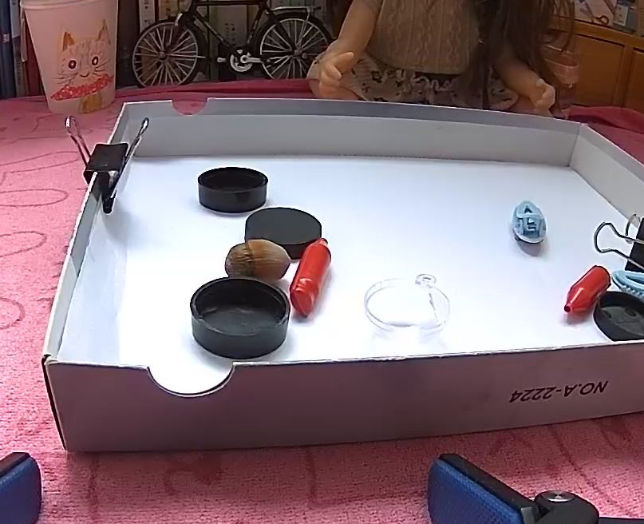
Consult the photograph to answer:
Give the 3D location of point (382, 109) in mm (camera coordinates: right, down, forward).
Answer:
(38, -93, 354)

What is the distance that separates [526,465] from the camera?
168 mm

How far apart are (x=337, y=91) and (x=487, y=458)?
11.57 inches

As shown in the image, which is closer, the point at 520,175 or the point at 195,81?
the point at 520,175

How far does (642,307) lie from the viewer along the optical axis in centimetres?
24.3

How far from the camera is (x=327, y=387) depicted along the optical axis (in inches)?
5.92

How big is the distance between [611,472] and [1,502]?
175 millimetres

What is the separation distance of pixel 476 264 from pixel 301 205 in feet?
0.296

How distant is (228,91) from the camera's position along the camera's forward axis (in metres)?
0.467

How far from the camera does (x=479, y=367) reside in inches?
6.17

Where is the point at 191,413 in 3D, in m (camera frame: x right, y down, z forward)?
(-0.033, 0.039, 0.147)

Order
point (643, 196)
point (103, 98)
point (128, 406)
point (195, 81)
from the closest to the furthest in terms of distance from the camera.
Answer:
point (128, 406) → point (643, 196) → point (103, 98) → point (195, 81)

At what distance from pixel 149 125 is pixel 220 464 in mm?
231

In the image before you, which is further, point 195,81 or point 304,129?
point 195,81

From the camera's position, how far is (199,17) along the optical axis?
46.5 cm

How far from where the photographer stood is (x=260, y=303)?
21.1 cm

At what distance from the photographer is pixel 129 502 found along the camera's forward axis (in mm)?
142

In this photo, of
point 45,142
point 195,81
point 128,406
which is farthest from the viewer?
point 195,81

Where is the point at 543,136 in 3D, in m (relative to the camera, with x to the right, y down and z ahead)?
(0.152, -0.087, 0.381)

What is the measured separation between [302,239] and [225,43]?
30.0 cm

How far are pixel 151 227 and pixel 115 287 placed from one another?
5.5cm

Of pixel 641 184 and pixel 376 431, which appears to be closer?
pixel 376 431

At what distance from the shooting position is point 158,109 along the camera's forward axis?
1.073ft
